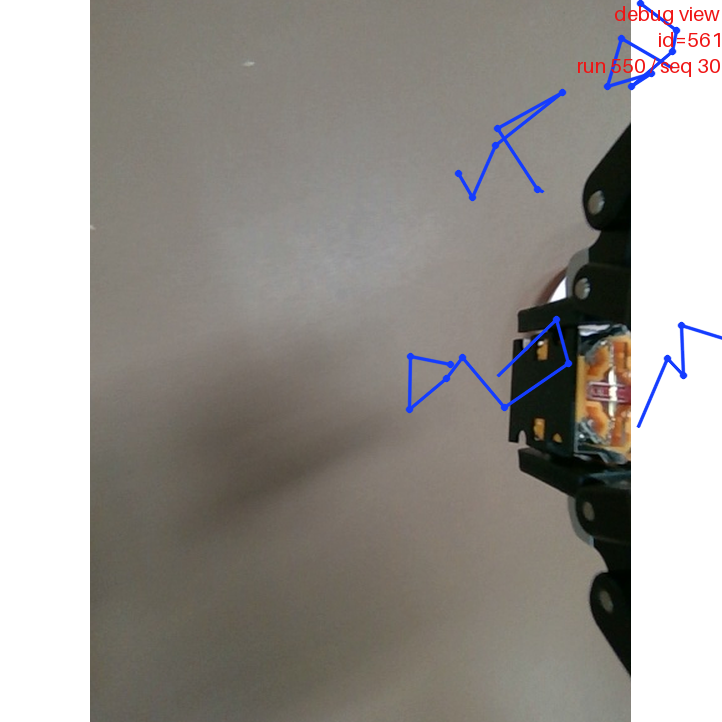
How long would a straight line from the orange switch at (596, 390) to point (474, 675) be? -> roughly 40.3 cm
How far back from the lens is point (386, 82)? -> roughly 37.7 cm
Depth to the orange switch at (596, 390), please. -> roughly 12.0 cm
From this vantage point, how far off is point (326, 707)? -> roughly 38.9 cm
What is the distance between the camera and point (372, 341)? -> roughly 38.4 cm
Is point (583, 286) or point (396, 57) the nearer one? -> point (583, 286)
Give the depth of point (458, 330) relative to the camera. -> roughly 40.0 cm
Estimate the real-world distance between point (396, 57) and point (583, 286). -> roughly 34.6 cm
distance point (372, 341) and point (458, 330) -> roughly 7.4 cm
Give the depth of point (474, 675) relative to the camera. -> roughly 41.8 cm
